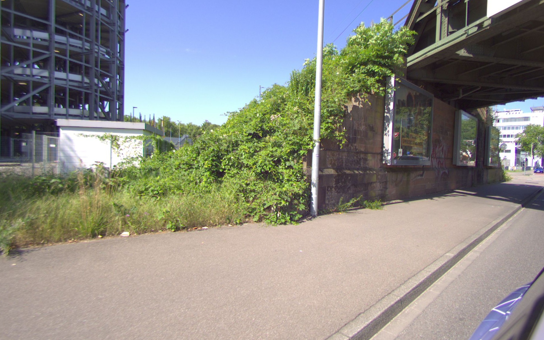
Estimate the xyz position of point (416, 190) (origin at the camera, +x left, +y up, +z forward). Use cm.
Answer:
(-568, -76, 1172)

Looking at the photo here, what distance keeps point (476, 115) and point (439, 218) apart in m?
16.6

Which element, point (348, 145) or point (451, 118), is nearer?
point (348, 145)

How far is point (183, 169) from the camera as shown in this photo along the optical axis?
26.0ft

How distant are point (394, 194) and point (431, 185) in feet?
12.3

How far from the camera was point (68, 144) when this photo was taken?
36.5 feet

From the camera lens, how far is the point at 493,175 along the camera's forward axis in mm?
23091

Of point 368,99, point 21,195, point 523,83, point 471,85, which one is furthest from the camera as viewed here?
point 471,85

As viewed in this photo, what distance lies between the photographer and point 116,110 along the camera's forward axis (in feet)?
135

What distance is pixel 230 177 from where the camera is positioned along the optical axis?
7.74m

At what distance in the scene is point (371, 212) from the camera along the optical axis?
756cm

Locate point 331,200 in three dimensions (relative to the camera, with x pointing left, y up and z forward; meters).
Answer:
(-1.52, -0.75, 7.56)

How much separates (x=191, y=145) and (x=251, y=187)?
2593mm

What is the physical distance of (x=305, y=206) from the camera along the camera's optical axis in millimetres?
6753

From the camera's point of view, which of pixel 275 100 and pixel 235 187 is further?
pixel 275 100

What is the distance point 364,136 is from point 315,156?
9.04 feet

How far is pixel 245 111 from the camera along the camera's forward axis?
429 inches

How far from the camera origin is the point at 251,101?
13629 millimetres

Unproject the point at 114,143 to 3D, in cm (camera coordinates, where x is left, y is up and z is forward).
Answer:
(599, 97, 1103)

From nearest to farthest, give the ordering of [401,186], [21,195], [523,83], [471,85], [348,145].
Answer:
[21,195], [348,145], [401,186], [523,83], [471,85]

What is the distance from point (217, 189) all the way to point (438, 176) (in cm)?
1104

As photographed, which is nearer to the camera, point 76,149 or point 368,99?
point 368,99

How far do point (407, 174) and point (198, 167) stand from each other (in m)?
7.64
